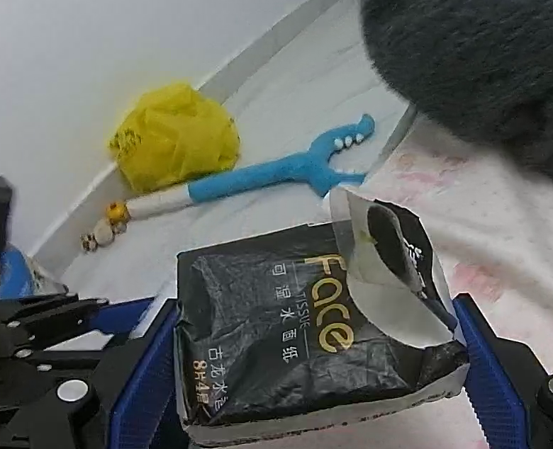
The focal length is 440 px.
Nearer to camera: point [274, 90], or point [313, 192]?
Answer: Point [313, 192] is the nearer one.
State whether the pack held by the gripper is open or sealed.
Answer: open
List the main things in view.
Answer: tissue pack, crumpled yellow item, blue stick with a claw-like end, dark grey fuzzy item, pale fabric with pink marks, gripper fingers
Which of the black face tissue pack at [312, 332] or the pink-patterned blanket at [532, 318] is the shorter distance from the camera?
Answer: The black face tissue pack is closer.
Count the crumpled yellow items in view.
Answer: one
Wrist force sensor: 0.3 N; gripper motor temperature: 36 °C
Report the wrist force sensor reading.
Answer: 0.3 N
